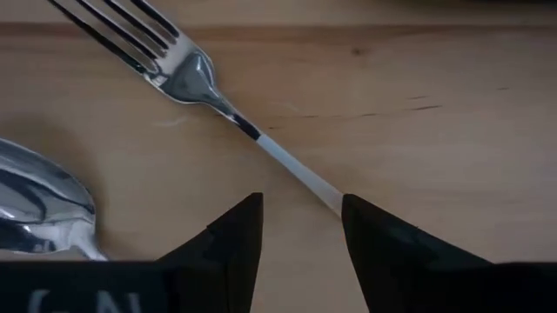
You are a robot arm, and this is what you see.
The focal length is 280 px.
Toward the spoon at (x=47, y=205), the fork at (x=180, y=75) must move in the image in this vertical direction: down.
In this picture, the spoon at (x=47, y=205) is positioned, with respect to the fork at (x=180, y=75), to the left.
